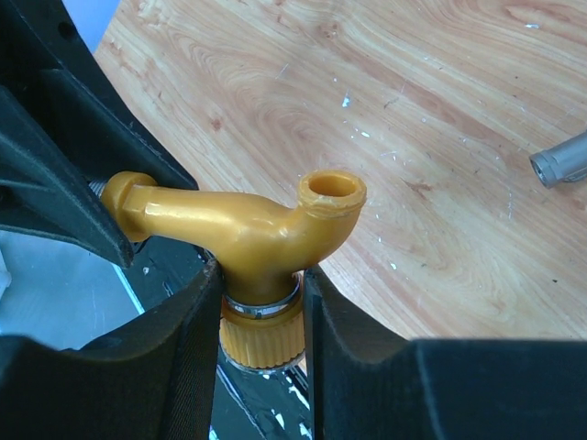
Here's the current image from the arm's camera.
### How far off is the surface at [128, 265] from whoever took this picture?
approximately 14.2 cm

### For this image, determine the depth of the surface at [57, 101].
approximately 15.8 cm

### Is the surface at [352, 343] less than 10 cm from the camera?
yes

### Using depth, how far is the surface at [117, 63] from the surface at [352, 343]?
approximately 67.8 cm

